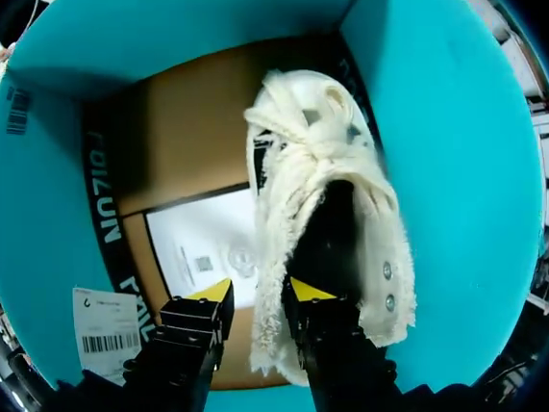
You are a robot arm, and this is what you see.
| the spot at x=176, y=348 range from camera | 0.057 meters. |
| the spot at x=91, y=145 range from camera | 0.132 meters. |
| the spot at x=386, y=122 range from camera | 0.134 meters. |
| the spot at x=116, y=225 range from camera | 0.157 meters. |
